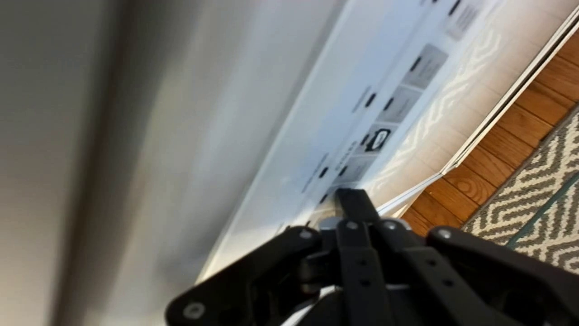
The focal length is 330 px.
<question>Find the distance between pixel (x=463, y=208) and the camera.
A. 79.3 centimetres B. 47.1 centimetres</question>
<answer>A</answer>
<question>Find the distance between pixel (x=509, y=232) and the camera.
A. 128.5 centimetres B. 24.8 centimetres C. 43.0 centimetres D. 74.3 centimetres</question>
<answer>D</answer>
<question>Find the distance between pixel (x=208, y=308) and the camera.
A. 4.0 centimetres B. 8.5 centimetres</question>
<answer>B</answer>
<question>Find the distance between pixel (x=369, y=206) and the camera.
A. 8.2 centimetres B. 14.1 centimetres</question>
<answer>B</answer>
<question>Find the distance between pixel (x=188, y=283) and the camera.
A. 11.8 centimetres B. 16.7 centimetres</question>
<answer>A</answer>
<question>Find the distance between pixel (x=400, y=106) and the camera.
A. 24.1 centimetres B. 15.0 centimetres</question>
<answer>B</answer>
